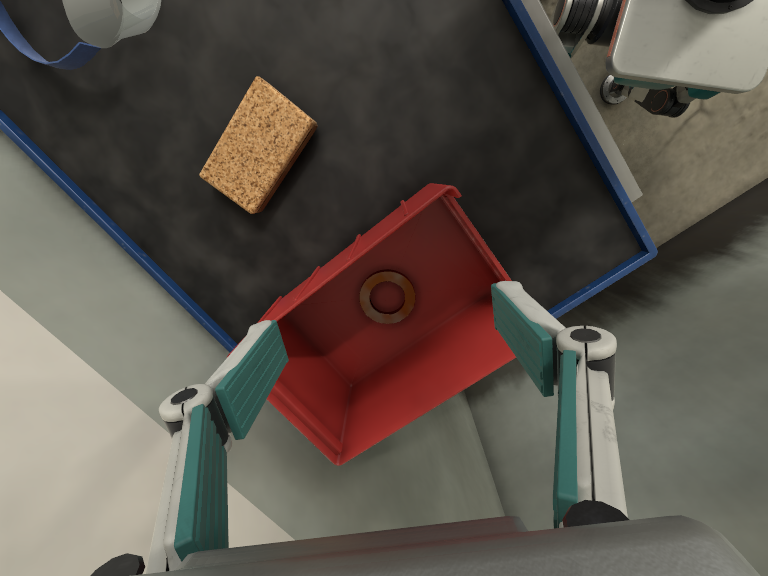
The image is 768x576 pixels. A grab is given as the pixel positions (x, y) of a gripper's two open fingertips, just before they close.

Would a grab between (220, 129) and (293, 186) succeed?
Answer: Yes

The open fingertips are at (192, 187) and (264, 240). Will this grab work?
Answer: No

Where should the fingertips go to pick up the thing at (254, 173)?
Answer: [[226, 122], [298, 177]]

